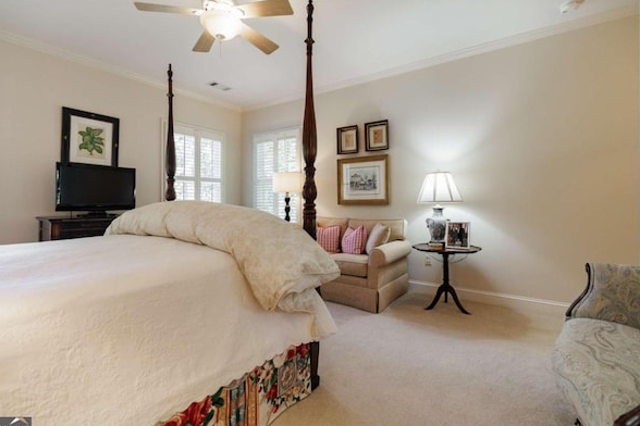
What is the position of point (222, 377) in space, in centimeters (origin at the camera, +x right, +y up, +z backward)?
(-38, -64, -116)

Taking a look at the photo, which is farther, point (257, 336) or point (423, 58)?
point (423, 58)

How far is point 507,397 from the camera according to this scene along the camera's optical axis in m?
1.76

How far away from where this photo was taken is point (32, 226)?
120 inches

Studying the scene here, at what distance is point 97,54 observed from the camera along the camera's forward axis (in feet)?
10.7

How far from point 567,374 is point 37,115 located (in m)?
4.67

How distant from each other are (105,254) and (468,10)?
330cm

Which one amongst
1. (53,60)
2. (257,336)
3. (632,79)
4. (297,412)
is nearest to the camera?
(257,336)

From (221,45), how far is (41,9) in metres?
1.51

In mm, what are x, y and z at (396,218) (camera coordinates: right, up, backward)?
(961, -72, -3823)

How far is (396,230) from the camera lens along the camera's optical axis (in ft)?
12.0

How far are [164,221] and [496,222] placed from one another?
3.19 metres

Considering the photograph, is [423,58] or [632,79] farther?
[423,58]

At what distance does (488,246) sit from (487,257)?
120mm

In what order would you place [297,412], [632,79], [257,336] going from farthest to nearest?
[632,79]
[297,412]
[257,336]

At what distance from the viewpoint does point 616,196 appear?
276 cm

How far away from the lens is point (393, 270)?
3375 millimetres

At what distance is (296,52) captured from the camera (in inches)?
131

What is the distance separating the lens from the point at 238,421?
136 centimetres

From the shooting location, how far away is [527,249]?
10.3ft

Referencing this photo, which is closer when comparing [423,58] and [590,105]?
[590,105]

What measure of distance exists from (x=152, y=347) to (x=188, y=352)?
0.14 m

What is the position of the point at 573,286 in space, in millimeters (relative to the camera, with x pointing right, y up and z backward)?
(2391, -693, -2937)
